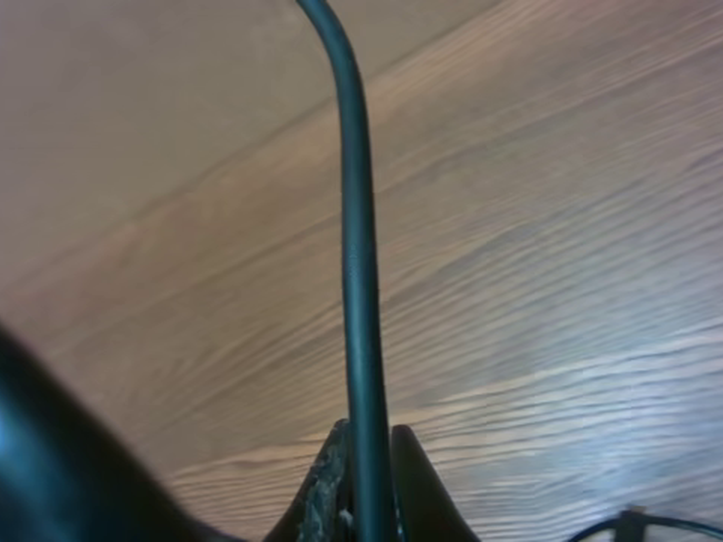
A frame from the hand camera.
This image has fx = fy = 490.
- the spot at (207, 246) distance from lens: 24.2 inches
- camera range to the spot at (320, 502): 2.5 inches
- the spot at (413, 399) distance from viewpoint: 15.8 inches
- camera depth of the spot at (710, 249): 12.7 inches
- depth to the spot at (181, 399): 21.5 inches
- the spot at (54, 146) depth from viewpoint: 23.8 inches
